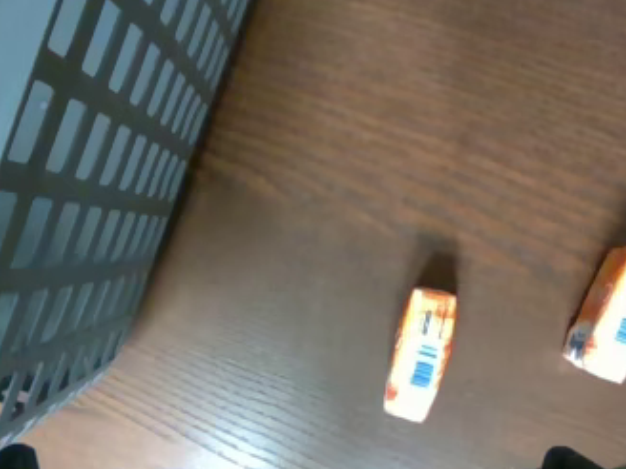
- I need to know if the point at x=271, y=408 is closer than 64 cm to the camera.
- yep
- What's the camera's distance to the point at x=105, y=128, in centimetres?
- 24.0 cm.
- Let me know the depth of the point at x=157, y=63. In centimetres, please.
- The depth is 27.0 cm.
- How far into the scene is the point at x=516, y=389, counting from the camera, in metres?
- 0.397 m from the camera.
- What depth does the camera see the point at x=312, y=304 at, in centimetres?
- The point at x=312, y=304 sits about 41.4 cm away.
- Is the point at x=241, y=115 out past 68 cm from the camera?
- nope
